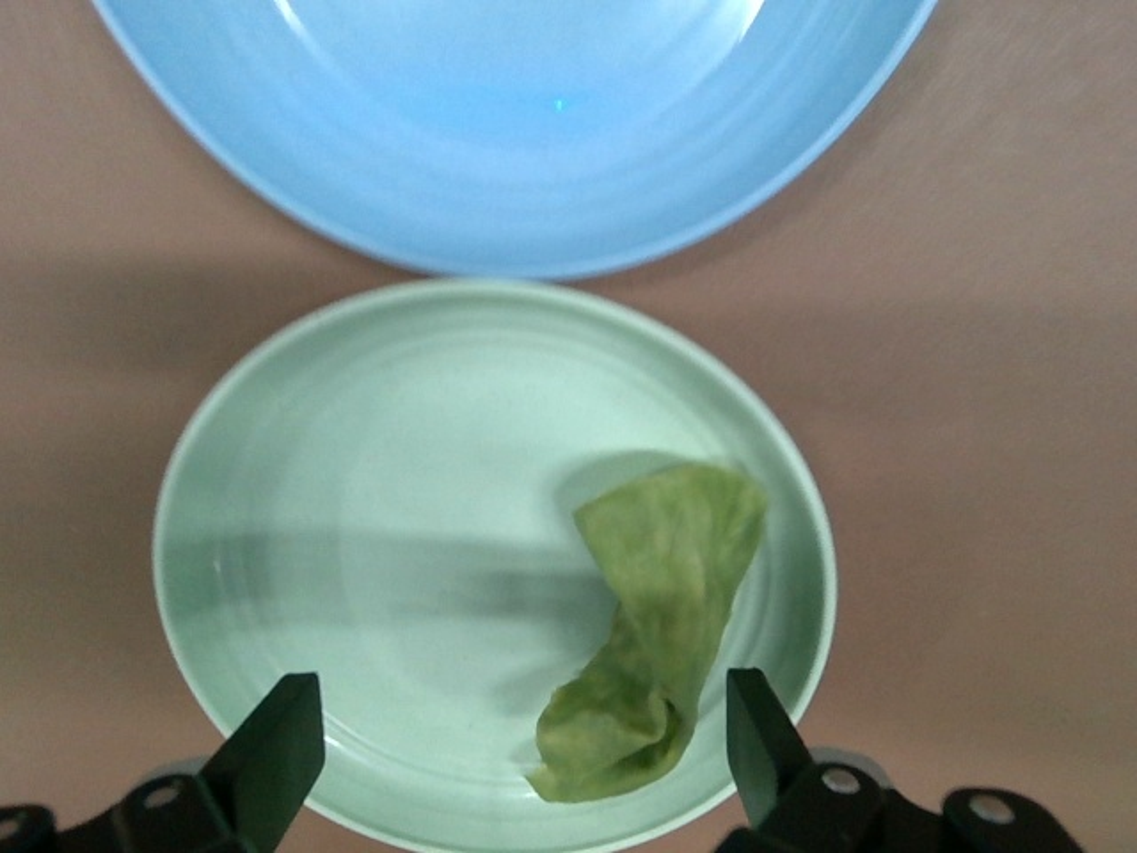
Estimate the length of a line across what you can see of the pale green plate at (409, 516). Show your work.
True span ≈ 19.4 cm
Opposite edges: (153, 566), (835, 566)
Span in pixels = 835 - 153 = 682 px
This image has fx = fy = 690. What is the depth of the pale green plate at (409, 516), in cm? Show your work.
Depth = focal length · true span / span in pixels = 690 · 19.4 / 682 = 19.6 cm
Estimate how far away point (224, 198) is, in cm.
18.7
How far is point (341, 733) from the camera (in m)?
0.24
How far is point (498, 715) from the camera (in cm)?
23.9
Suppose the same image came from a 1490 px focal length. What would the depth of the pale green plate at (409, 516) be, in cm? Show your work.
Depth = focal length · true span / span in pixels = 1490 · 19.4 / 682 = 42.4 cm
